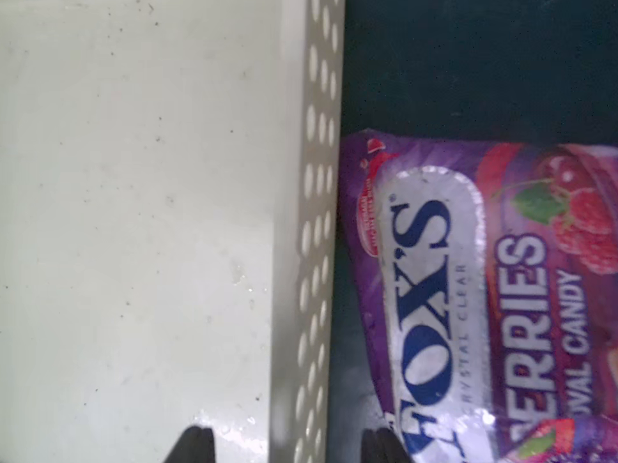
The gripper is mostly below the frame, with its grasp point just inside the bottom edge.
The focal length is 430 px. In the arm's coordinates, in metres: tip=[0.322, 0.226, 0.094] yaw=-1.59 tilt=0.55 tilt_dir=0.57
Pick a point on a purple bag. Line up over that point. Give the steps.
Purple bag: at (581, 300)
Going straight down, the gripper lands at: (281, 454)
Offset right in the picture ~ 0.068 m
Offset up in the picture ~ 0.028 m
Picture right, in the arm's axes = (cos(yaw), sin(yaw)) = (cos(-1.59), sin(-1.59)) = (-0.019, -1.000)
Picture up, in the arm's axes = (-sin(yaw), cos(yaw)) = (1.000, -0.019)
Move = offset right * picture right + offset up * picture up = 0.068 * (-0.019, -1.000) + 0.028 * (1.000, -0.019) = (0.027, -0.069) m
New position = tip + move = (0.322, 0.226) + (0.027, -0.069) = (0.349, 0.157) m
Length of the move = sqrt(0.027**2 + (-0.069)**2) = 0.074 m
Lined up before the move (within 0.02 m)? 0.074 >= 0.02, so no
